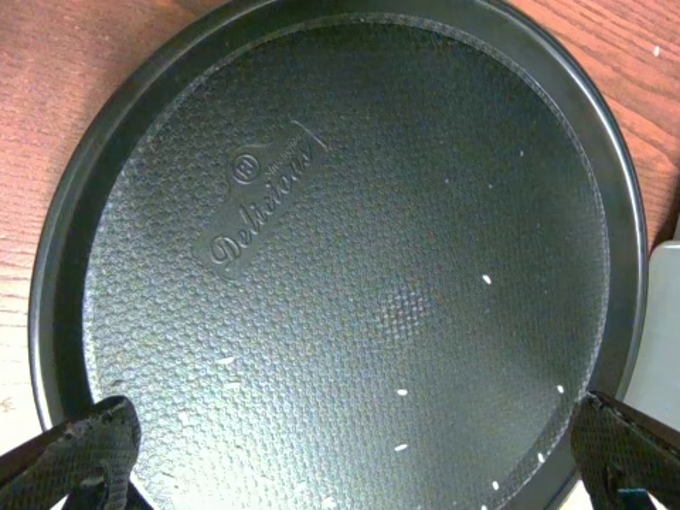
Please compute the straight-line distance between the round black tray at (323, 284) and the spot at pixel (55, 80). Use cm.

15.2cm

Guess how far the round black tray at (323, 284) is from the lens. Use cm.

24.8cm

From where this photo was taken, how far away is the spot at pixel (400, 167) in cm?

25.6cm

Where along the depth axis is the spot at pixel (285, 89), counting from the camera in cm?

23.0cm

